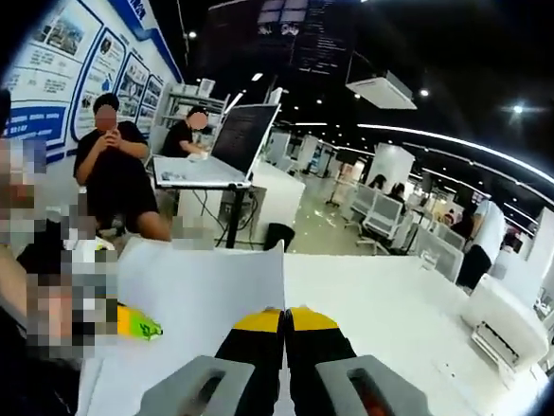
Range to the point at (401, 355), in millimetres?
Somewhere near 241 mm.

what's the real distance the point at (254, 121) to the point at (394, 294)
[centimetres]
I get 65.6 cm.

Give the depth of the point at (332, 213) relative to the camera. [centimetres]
Roughly 444.7 cm from the viewpoint.

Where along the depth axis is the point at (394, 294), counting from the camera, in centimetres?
Depth: 45.3 cm.

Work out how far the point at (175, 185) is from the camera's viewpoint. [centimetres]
Depth: 42.5 cm.

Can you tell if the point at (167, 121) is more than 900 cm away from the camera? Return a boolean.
false

